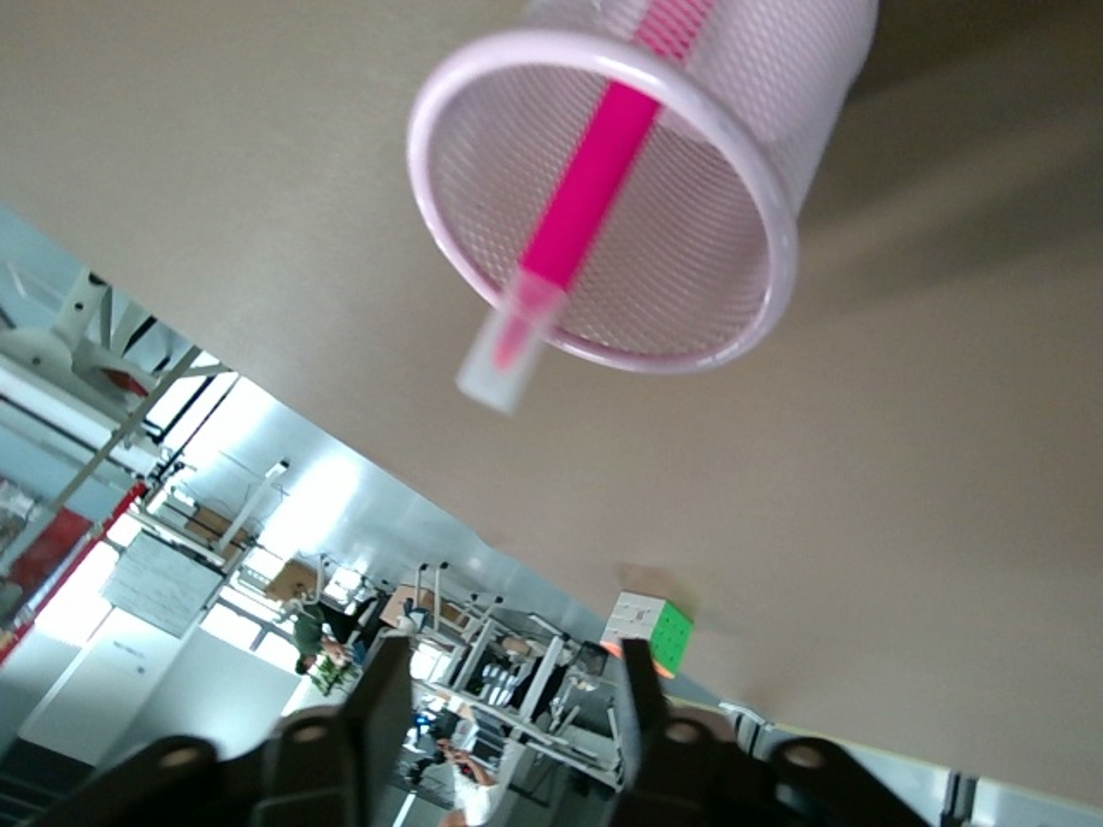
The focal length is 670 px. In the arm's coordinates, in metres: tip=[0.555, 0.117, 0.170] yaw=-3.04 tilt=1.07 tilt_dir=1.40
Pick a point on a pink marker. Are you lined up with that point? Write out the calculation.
Pink marker: pixel (495, 371)
Where the gripper would land if lowered vertically: (730, 203)
Gap right in the image: about -0.022 m
Gap up in the image: about 0.060 m, after correcting for the viewing angle (in raw pixels, the point is below the landing spot)
Image right, in the arm's axes = (cos(yaw), sin(yaw)) = (cos(-3.04), sin(-3.04)) = (-0.995, -0.101)
Image up, in the arm's axes = (-sin(yaw), cos(yaw)) = (0.101, -0.995)
Move = gap right * image right + gap up * image up = -0.022 * (-0.995, -0.101) + 0.060 * (0.101, -0.995) = (0.028, -0.057) m
New position = tip + move = (0.555, 0.117) + (0.028, -0.057) = (0.583, 0.060) m
Distance to move = sqrt(0.028^2 + (-0.057)^2) = 0.064 m
Lined up (within 0.02 m)? 0.064 >= 0.02, so no
